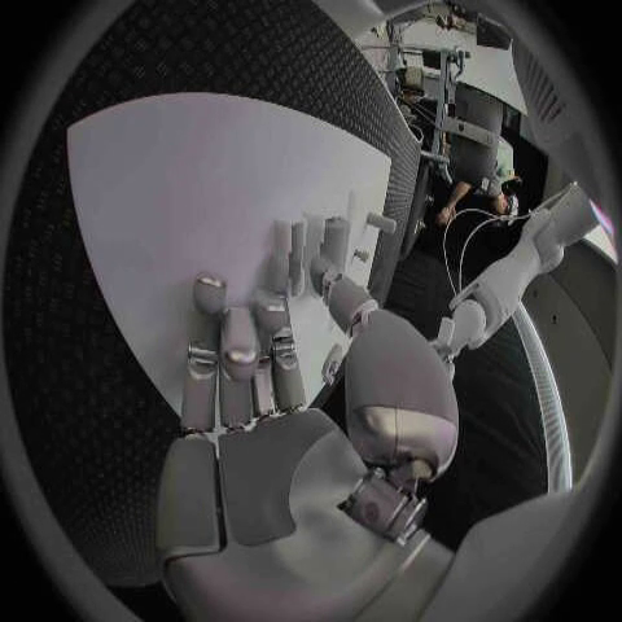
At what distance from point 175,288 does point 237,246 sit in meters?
0.044

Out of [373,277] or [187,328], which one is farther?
[373,277]

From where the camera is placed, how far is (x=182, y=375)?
9.8 centimetres

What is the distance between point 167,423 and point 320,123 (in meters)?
0.233

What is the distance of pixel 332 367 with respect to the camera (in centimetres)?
33.7

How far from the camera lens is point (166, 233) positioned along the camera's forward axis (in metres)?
0.067

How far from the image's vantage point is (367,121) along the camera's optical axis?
16.6 cm

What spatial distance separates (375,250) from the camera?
1.155 feet

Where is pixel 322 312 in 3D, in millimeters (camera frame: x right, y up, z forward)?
(22, -4, 237)

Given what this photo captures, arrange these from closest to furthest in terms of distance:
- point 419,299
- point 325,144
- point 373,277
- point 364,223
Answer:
1. point 325,144
2. point 364,223
3. point 373,277
4. point 419,299

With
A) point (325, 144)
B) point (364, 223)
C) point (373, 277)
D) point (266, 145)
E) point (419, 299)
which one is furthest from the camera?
point (419, 299)

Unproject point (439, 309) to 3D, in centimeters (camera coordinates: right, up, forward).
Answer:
(128.7, 0.2, 138.6)

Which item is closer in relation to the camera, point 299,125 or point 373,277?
point 299,125

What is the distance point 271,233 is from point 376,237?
27.5 cm

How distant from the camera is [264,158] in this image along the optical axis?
0.094 meters

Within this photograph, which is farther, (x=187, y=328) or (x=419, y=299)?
(x=419, y=299)

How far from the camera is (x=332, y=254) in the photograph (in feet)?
0.490

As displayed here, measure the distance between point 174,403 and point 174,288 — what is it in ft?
0.229

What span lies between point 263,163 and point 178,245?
2.58 inches

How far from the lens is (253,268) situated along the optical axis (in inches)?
4.75

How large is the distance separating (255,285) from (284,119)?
100 mm

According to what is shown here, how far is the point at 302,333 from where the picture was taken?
8.40 inches

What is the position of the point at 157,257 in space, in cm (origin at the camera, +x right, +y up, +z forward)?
(-7.4, 2.1, 6.6)
